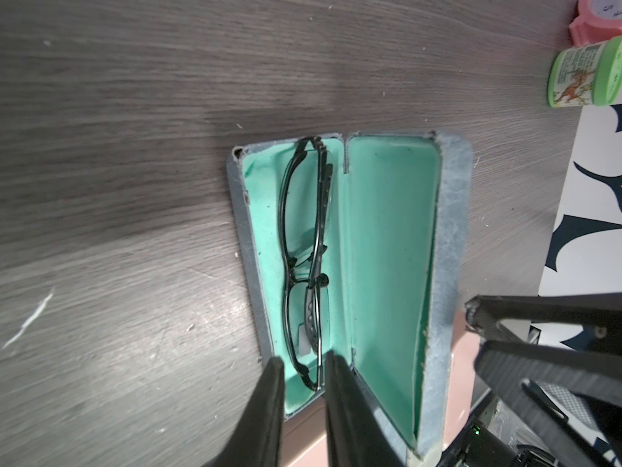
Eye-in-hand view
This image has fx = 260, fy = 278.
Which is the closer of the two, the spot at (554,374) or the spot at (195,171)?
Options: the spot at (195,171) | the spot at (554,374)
the spot at (554,374)

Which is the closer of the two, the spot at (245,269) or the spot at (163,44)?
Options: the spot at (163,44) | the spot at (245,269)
the spot at (163,44)

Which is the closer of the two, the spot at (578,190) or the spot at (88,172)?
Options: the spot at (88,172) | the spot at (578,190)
the spot at (88,172)

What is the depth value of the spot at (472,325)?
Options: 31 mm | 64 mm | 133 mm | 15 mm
133 mm

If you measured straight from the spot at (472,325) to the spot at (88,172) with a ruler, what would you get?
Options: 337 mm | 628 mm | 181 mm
181 mm

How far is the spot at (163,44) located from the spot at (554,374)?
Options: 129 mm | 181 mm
181 mm

